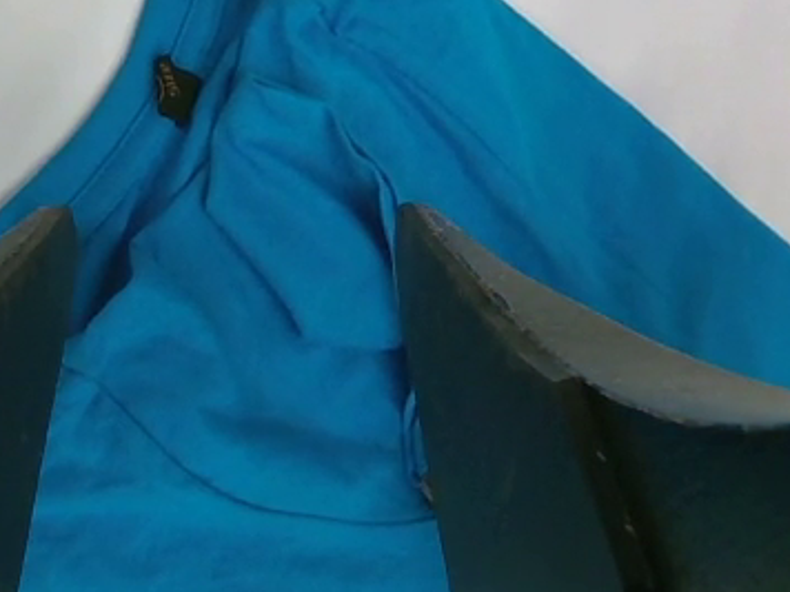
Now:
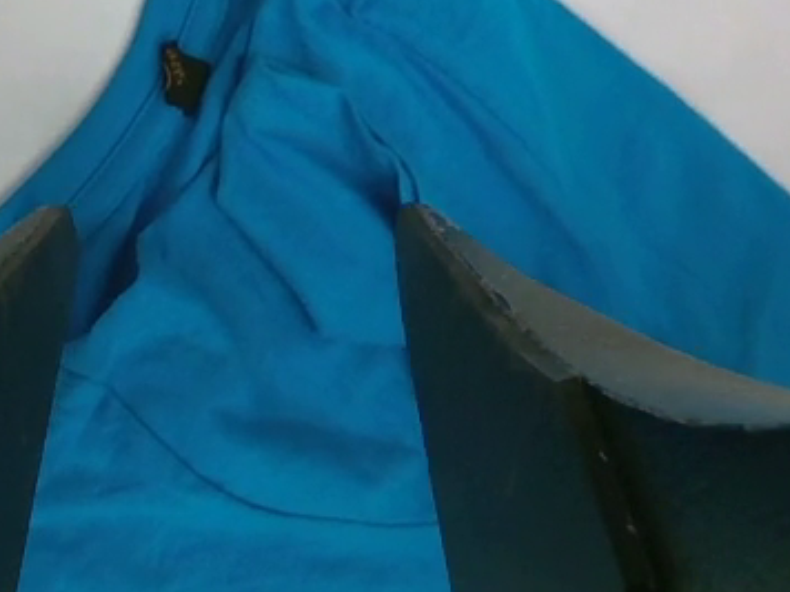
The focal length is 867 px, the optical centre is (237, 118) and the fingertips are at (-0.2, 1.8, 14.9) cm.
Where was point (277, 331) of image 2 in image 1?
[263, 334]
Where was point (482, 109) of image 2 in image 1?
[459, 125]
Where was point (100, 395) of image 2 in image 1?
[94, 392]
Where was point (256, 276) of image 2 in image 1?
[243, 280]
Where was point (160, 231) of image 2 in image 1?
[153, 236]
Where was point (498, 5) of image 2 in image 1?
[475, 26]
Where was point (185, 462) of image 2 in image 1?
[174, 458]
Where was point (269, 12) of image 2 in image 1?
[258, 29]
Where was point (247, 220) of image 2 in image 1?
[235, 227]
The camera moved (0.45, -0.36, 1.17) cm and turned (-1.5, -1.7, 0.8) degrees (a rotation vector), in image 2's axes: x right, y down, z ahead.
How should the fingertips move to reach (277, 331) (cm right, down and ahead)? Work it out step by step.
In image 1: (263, 334)
Lens distortion: small
Without the rotation = (263, 334) rotated by (1.5, 1.7, -0.8) degrees = (291, 310)
Shift in y = 310 − 331 = -21 px
Pixels from centre = 310 − 118 = 192 px
Depth = (focal length × move down − pixels from centre × move ahead) ÷ shift = (867 × (-0.36) − 192 × 1.17) ÷ (-21) = (-312.12 − 224.64) ÷ (-21) = -536.76 ÷ (-21) = 25.6 cm
Right of the camera = (x − centre x) × depth ÷ focal length = (277 − 237) × 25.6 ÷ 867 = 1.2 cm
Down from the camera = (y − centre y) × depth ÷ focal length = (331 − 118) × 25.6 ÷ 867 = 6.3 cm
From the fingertips = (right, down, depth) − fingertips = (1.2, 6.3, 25.6) − (-0.2, 1.8, 14.9) = (1.4, 4.5, 10.7) cm
Between the fingers? no
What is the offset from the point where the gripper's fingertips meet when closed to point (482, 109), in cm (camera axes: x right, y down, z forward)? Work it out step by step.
In image 1: (459, 125)
Lens distortion: small
Without the rotation = (459, 125) rotated by (1.5, 1.7, -0.8) degrees = (487, 99)
Shift in y = 99 − 109 = -10 px
Pixels from centre = 99 − 118 = -19 px
Depth = (focal length × move down − pixels from centre × move ahead) ÷ shift = (867 × (-0.36) − (-19) × 1.17) ÷ (-10) = (-312.12 − (-22.23)) ÷ (-10) = -289.89 ÷ (-10) = 29.0 cm
Right of the camera = (x − centre x) × depth ÷ focal length = (482 − 237) × 29.0 ÷ 867 = 8.2 cm
Down from the camera = (y − centre y) × depth ÷ focal length = (109 − 118) × 29.0 ÷ 867 = -0.3 cm
From the fingertips = (right, down, depth) − fingertips = (8.2, -0.3, 29.0) − (-0.2, 1.8, 14.9) = (8.4, -2.1, 14.1) cm
Between the fingers? no
